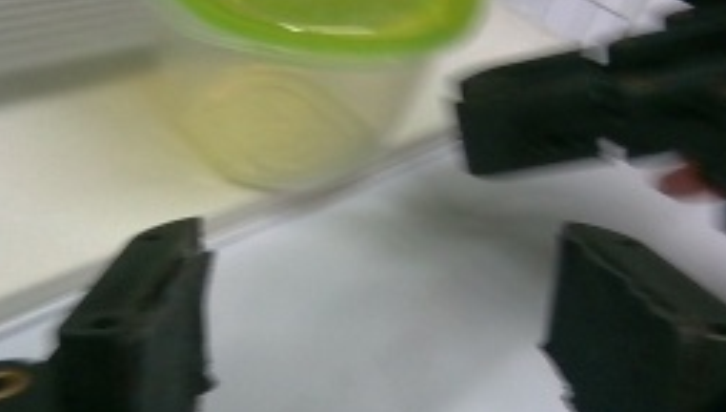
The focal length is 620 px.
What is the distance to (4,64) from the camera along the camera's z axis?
21.8cm

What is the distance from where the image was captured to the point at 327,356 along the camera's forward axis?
0.583ft

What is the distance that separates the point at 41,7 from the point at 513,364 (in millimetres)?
229

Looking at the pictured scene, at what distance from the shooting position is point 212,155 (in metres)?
0.20

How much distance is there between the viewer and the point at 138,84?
22.8cm

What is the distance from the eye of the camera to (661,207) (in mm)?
278

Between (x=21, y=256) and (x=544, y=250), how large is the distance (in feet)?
0.58

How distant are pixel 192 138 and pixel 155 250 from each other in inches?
4.87

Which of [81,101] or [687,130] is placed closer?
[687,130]

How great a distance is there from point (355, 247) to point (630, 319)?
136 millimetres

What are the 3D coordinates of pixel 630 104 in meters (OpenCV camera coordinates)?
(0.065, -0.024, 0.157)

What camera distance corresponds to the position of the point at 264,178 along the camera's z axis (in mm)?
203

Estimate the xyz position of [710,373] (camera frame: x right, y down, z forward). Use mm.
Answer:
(40, 20, 73)

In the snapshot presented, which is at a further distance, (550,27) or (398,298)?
(550,27)

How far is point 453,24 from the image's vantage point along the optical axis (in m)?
0.18

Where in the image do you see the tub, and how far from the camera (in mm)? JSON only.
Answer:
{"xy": [290, 32], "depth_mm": 163}

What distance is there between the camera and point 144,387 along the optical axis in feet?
0.23

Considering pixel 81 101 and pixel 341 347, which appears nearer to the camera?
pixel 341 347
